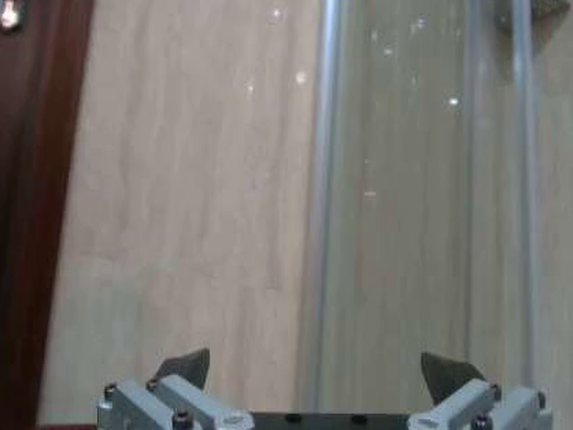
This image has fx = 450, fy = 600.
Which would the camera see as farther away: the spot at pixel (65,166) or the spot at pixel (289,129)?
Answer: the spot at pixel (289,129)
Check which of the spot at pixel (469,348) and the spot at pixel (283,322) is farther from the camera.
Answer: the spot at pixel (283,322)
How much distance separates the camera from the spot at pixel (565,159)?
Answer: approx. 1367 millimetres
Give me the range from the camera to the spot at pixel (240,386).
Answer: approx. 861 millimetres
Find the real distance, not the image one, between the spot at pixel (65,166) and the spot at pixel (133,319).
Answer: approx. 221 millimetres
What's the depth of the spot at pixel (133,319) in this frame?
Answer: approx. 767 millimetres
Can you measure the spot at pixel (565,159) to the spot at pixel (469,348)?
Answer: approx. 949 millimetres
